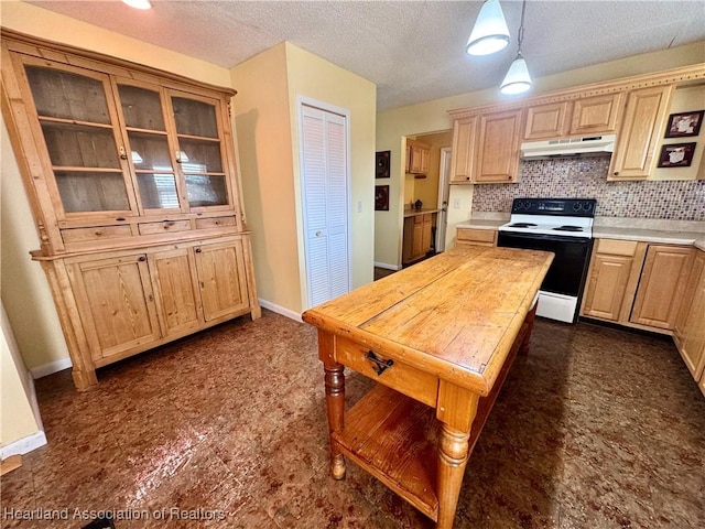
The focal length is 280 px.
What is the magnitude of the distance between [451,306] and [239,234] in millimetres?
2163

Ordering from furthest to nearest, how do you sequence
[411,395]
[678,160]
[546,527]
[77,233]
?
[678,160] → [77,233] → [546,527] → [411,395]

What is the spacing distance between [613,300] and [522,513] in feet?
7.64

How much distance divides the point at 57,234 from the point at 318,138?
2081mm

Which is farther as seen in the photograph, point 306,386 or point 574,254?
point 574,254

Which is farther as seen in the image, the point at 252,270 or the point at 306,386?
the point at 252,270

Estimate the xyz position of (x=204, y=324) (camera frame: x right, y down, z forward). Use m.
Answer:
(-1.33, 0.54, 2.50)

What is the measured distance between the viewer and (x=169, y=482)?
4.29 feet

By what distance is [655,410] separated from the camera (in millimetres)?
1699

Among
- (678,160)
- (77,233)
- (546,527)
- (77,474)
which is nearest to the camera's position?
(546,527)

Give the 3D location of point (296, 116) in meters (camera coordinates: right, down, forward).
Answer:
(-0.49, -1.31, 2.46)

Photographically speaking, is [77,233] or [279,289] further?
[279,289]

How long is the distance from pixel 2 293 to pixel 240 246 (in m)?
1.57

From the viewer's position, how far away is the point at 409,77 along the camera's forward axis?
3.04 m

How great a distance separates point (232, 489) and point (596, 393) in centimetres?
224

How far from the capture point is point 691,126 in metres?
2.44

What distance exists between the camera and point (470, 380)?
0.71 meters

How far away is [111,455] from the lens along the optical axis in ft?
4.74

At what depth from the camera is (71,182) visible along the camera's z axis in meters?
1.94

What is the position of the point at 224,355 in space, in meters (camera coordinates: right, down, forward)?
(-1.07, 0.76, 2.32)

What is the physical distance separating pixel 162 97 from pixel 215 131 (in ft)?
1.48

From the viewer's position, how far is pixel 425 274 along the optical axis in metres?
1.51

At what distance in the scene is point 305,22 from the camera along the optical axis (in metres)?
2.04
